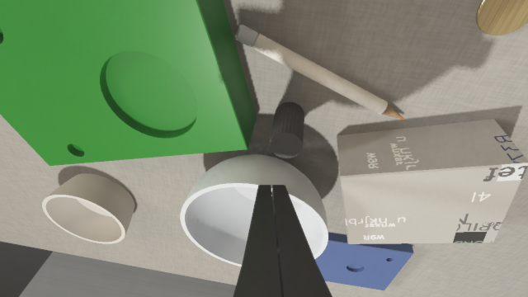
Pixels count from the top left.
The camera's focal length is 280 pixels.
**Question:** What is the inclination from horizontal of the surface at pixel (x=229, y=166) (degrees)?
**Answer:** 77

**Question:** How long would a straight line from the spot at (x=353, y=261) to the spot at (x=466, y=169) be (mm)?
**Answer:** 157

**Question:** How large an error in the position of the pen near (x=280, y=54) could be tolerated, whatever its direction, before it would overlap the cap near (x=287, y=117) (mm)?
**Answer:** 20

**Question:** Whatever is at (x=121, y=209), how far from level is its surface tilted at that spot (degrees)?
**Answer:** 80

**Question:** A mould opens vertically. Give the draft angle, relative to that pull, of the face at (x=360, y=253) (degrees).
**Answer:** 90

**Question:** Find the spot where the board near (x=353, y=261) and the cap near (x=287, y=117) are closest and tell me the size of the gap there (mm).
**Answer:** 117

